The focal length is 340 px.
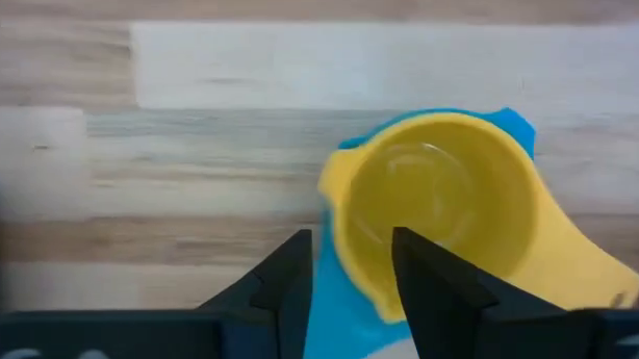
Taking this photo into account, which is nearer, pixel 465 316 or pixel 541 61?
pixel 465 316

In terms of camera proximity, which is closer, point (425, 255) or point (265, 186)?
point (425, 255)

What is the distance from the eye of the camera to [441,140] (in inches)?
6.19

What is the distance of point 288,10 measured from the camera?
0.173 meters

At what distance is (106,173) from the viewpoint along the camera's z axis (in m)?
0.189

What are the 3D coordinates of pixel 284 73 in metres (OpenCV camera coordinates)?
(-0.018, -0.056, 0.177)

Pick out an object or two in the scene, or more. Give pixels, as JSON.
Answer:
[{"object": "teal cup", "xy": [323, 316]}]

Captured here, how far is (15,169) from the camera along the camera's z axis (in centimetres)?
19.1

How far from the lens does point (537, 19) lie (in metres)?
0.168

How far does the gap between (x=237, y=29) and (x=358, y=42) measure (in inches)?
2.48

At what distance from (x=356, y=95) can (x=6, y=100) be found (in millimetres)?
193

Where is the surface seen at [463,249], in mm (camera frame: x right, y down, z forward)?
(70, 34, 162)

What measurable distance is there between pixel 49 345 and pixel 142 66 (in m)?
0.177

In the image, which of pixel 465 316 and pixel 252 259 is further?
pixel 252 259

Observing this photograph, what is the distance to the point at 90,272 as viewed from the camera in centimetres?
19.7

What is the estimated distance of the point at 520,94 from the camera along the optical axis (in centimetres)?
17.3

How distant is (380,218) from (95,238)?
16.4 cm

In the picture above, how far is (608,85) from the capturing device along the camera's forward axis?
17.0 centimetres
